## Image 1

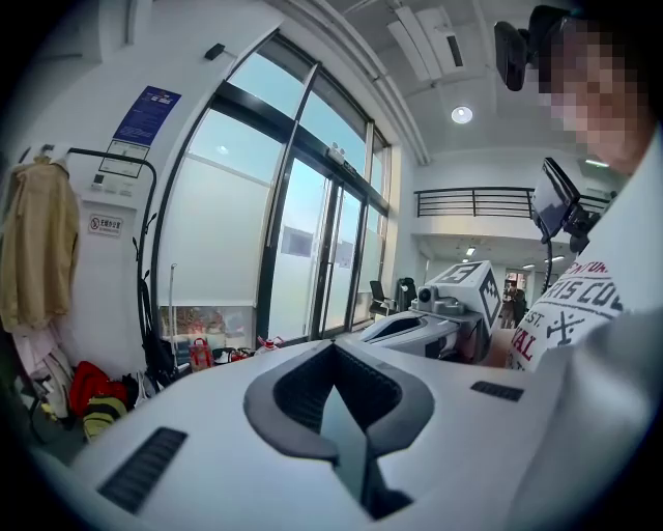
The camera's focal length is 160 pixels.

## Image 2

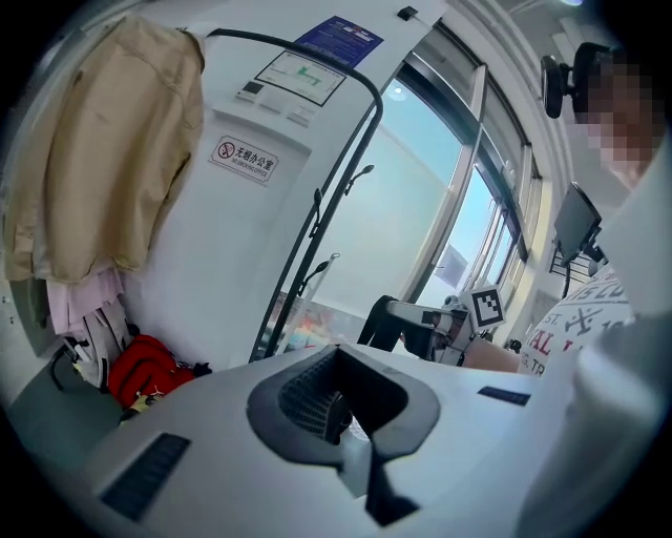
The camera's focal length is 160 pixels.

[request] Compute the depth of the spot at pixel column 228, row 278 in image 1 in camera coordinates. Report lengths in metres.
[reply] 1.30 m
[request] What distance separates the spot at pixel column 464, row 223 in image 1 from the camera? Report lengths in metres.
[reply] 3.40 m
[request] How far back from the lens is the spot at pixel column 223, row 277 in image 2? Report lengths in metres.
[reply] 0.55 m
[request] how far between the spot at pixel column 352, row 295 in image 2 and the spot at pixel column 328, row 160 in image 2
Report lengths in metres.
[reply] 0.85 m
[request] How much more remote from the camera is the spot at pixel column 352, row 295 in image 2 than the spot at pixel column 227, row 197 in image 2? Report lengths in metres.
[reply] 0.63 m
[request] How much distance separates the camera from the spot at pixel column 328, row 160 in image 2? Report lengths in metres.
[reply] 0.52 m
